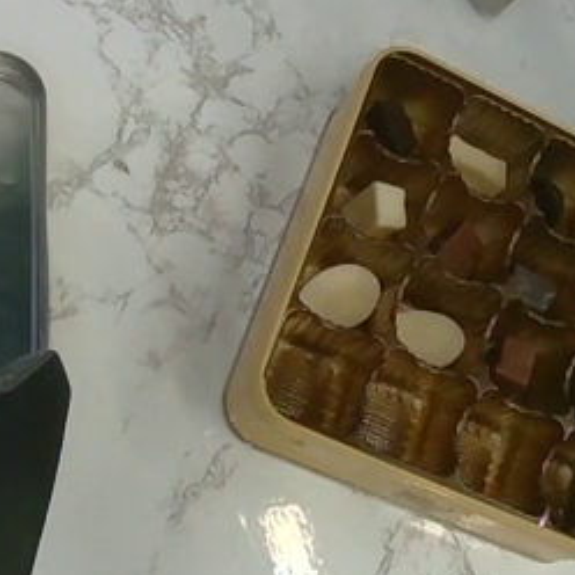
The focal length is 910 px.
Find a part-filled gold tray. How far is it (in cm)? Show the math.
Position in the image: (467, 242)
Endpoints: (404, 504), (553, 126)
Size in the image = √((553 − 404)² + (504 − 126)²) = 406 px
Real size ≈ 18.5 cm
Depth = focal length × real size ÷ size in the image = 910 × 18.5 ÷ 406 = 41.5 cm
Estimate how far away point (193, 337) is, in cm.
39.2
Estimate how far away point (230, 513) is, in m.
0.375
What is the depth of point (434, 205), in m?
0.412
